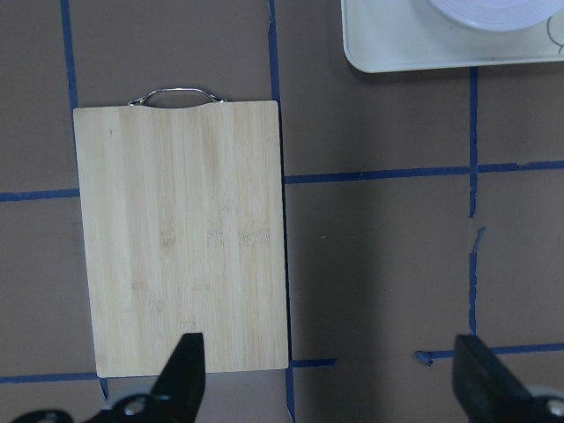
Is the spot at pixel (26, 170) farther from the camera than the spot at pixel (486, 358)?
yes
What's the distance from my viewpoint to the spot at pixel (383, 226)? I need it in millimeters.
509 mm
What distance separates the spot at pixel (525, 231) from the camera? I need it in millimeters.
512 mm
Check whether the spot at pixel (510, 400) lies at a greater depth than the spot at pixel (310, 359).
no
Estimate depth: the spot at pixel (16, 127). I need it in millimeters.
485 mm
